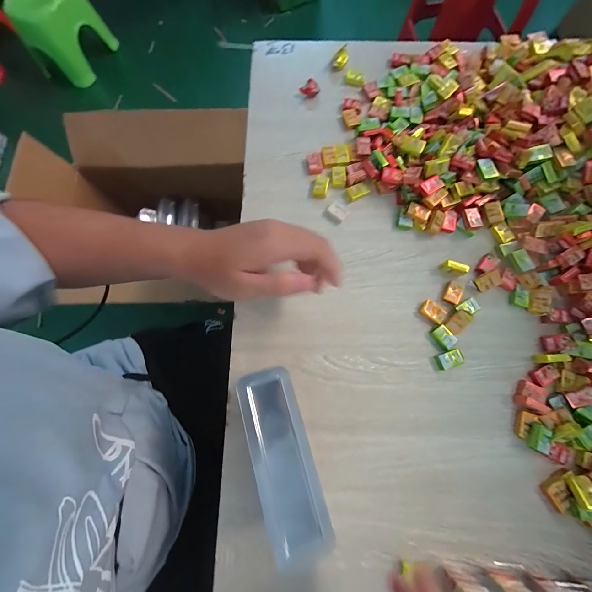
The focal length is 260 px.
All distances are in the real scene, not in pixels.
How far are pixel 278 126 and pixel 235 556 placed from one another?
499mm

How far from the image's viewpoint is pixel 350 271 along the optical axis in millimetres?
318

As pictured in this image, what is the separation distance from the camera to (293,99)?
381 millimetres

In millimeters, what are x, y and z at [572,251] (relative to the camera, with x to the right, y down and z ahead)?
(314, -51, 299)

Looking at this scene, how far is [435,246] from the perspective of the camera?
0.327 metres

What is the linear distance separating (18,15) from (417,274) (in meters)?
1.657

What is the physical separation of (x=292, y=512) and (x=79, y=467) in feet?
0.581

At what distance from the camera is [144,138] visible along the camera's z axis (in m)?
0.757

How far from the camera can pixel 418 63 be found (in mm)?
378

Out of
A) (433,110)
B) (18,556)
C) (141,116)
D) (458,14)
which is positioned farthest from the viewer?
(458,14)

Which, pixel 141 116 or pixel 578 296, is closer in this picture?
pixel 578 296

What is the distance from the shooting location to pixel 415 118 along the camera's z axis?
34.8 cm

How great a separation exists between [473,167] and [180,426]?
0.542 m

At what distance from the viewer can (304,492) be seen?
0.697ft

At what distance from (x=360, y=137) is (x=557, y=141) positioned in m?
0.218

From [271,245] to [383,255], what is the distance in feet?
0.547

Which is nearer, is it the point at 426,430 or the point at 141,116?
the point at 426,430

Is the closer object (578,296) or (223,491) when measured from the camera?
(223,491)

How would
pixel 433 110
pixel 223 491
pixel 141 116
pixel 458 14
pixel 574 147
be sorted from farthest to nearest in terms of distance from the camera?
1. pixel 458 14
2. pixel 141 116
3. pixel 433 110
4. pixel 574 147
5. pixel 223 491

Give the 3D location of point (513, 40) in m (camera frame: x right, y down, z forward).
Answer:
(0.319, -0.377, 0.387)

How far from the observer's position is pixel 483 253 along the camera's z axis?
0.324m

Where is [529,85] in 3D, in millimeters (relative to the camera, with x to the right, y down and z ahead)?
(298, -268, 335)

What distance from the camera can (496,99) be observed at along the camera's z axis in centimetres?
32.8
